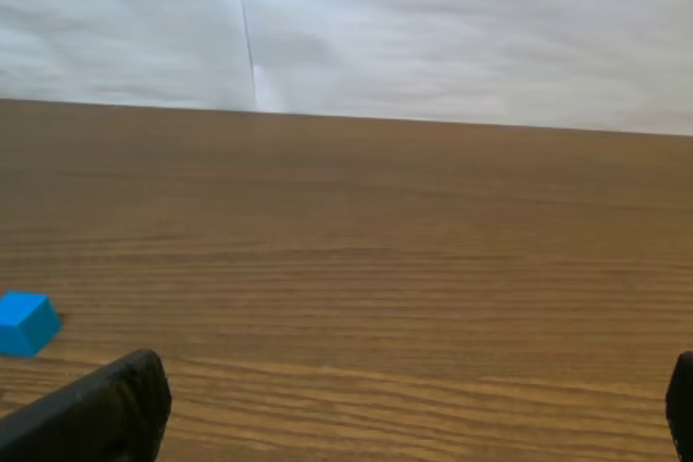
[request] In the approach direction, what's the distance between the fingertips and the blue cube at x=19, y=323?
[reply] Around 16.0 centimeters.
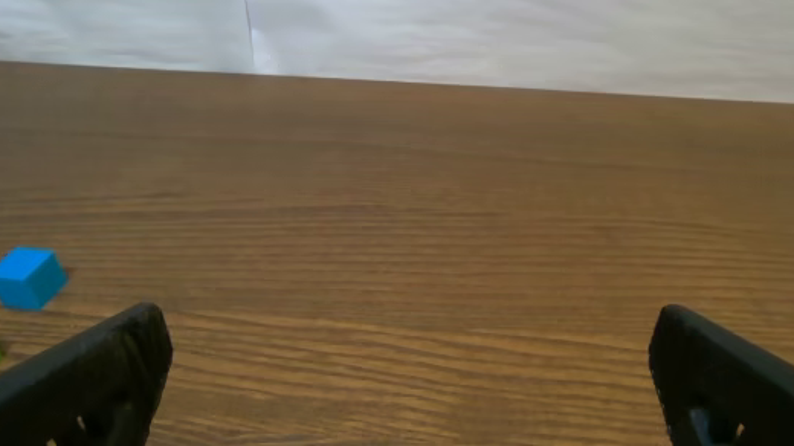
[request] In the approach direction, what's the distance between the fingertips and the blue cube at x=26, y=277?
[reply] Around 16.0 centimeters.
